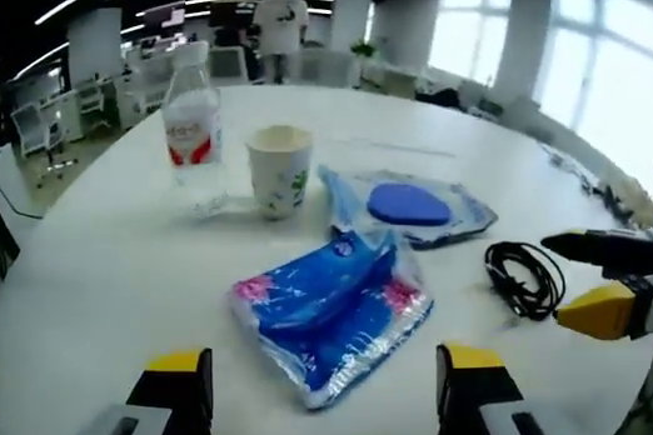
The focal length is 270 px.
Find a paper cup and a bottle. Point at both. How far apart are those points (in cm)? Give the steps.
Paper cup: at (280, 144), depth ≈ 27.0 cm
Bottle: at (192, 109), depth ≈ 18.9 cm
Gap across the image ≈ 6.8 cm
Depth gap = 27.0 − 18.9 = 8.1 cm
Distance = √(gap across the image² + depth gap²) = √(6.8² + 8.1²) = 10.6 cm
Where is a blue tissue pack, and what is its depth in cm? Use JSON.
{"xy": [330, 313], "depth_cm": 17.0}
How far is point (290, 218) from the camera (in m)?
0.275
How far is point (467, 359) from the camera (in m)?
0.089
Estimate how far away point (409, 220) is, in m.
0.278
